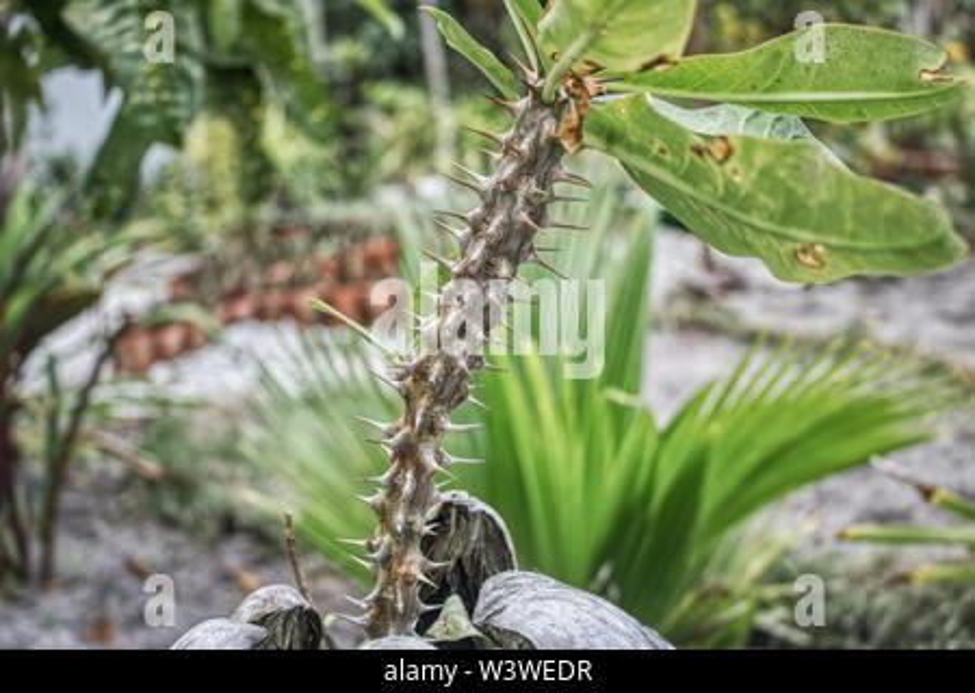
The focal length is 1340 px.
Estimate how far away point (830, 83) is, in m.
0.47
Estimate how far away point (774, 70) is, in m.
0.47
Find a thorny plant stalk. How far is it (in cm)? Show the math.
Location: (460, 343)
Opposite edges: (369, 633), (542, 79)
Size in the image = sqrt((542 - 369)^2 + (633 - 79)^2) = 580 px
Actual size: about 21.6 cm
Depth = focal length * actual size / size in the image = 1340 * 21.6 / 580 = 49.9 cm
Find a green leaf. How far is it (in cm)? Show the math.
Location: (776, 200)
Opposite edges: (586, 131), (954, 260)
Size in the image = sqrt((954 - 586)^2 + (260 - 131)^2) = 390 px
Actual size: about 13.0 cm
Depth = focal length * actual size / size in the image = 1340 * 13.0 / 390 = 44.7 cm
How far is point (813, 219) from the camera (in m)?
0.44
